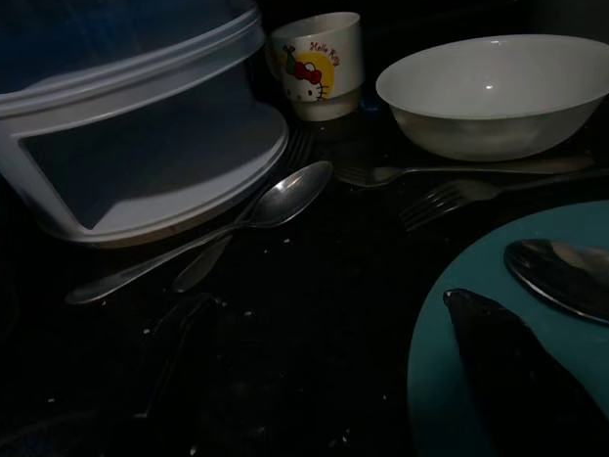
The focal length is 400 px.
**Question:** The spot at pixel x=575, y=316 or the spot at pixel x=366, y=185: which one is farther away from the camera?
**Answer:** The spot at pixel x=366, y=185

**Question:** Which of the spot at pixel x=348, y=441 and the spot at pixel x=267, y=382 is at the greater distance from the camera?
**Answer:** The spot at pixel x=267, y=382

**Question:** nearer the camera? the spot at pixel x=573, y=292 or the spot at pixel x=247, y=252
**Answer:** The spot at pixel x=573, y=292

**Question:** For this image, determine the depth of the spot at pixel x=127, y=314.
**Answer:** 22.3cm

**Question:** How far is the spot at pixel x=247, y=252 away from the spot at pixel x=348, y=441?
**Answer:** 12.7cm

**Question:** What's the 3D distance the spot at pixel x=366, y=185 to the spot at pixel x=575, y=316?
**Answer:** 14.7cm

